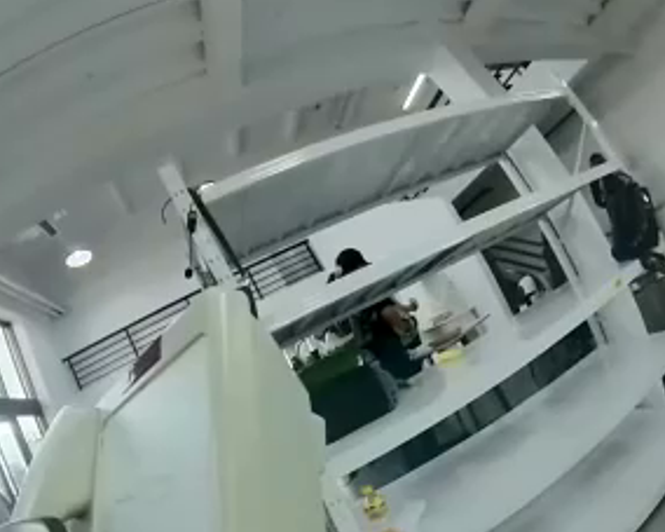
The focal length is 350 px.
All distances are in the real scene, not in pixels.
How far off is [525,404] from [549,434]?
0.46m

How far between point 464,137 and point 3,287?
706.4 centimetres

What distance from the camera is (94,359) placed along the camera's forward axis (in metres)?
5.98

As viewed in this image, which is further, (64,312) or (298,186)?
(64,312)

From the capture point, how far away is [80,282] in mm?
6118

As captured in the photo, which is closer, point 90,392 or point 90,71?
point 90,71

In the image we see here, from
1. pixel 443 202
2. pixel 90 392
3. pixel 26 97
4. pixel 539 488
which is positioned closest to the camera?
pixel 539 488

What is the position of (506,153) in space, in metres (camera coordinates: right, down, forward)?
(1.077, -0.717, 2.274)

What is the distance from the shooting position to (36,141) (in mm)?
1462

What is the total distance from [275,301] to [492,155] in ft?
17.39

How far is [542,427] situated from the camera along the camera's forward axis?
133.2 centimetres

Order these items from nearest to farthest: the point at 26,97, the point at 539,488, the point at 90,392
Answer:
the point at 539,488
the point at 26,97
the point at 90,392

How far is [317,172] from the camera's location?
126.7cm

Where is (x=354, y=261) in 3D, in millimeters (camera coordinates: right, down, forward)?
(139, -30, 2328)

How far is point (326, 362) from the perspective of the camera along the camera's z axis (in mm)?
1156

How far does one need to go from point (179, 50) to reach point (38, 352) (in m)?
6.60

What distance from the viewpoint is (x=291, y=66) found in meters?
2.06

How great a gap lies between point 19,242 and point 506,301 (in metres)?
7.36

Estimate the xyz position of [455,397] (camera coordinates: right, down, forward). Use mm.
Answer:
(361, 348, 972)

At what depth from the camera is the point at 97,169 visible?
1.60 meters

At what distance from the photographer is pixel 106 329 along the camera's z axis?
6.04 meters

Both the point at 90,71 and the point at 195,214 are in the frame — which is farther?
the point at 90,71

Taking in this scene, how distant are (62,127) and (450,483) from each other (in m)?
2.41
